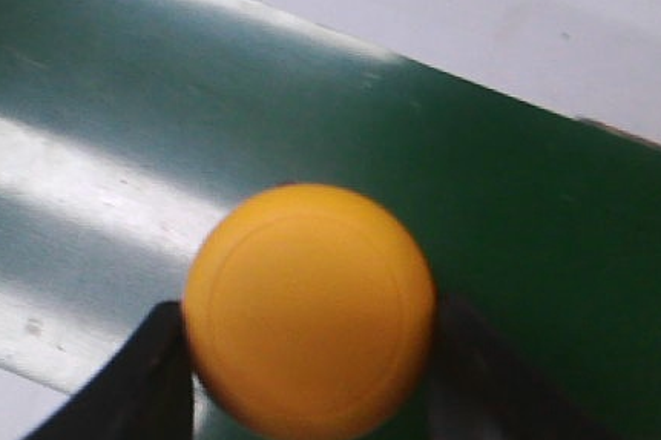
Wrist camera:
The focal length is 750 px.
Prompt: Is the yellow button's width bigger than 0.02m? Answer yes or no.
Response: yes

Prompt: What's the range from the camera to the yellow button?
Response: 0.106m

